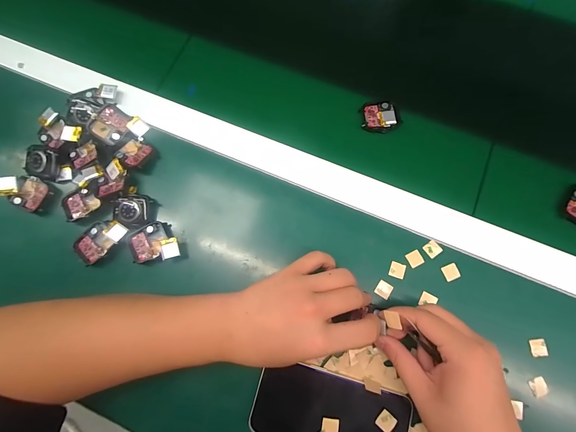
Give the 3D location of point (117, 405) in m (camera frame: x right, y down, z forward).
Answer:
(-0.167, 0.186, 0.280)

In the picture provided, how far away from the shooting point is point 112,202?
0.316 m

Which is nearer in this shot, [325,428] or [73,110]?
[325,428]

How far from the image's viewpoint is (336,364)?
0.284m

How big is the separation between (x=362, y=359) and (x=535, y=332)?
17.8cm

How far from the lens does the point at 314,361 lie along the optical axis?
0.287m

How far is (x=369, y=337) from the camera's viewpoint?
231mm

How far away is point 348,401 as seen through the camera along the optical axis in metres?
0.269

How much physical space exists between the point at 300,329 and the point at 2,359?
23.7 centimetres

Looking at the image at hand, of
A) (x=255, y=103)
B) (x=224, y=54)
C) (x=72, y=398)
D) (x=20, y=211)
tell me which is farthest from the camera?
(x=255, y=103)

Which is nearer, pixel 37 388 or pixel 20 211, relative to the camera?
pixel 37 388

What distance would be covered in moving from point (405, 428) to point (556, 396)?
15.1 centimetres

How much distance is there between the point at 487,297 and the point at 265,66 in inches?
16.89

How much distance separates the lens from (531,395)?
0.275m

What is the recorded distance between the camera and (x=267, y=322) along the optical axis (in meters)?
0.228

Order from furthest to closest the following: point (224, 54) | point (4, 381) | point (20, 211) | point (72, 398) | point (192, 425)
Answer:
point (224, 54)
point (20, 211)
point (192, 425)
point (72, 398)
point (4, 381)

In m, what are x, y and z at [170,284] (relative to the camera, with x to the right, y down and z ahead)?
(-0.133, 0.078, 0.323)

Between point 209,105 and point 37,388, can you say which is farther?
point 209,105

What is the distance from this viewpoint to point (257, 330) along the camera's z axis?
0.760 feet

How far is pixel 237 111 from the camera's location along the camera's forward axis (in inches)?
17.06

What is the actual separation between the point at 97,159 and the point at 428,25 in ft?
2.186

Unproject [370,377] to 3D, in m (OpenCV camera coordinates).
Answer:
(0.081, 0.159, 0.282)

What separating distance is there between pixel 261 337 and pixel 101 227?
0.219m
